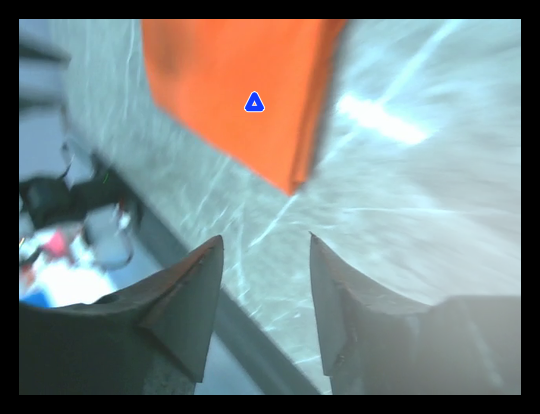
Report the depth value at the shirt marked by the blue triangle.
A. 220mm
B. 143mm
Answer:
A
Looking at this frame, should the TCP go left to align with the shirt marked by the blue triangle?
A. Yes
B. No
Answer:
A
